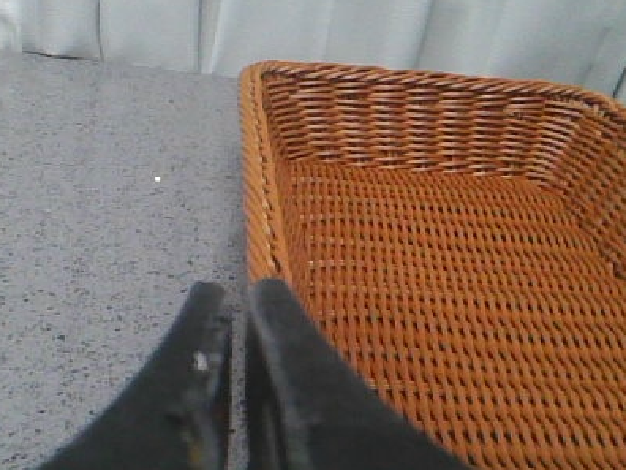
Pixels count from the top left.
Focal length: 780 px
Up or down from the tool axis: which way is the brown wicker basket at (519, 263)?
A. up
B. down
B
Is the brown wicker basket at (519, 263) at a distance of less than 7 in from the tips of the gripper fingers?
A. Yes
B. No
B
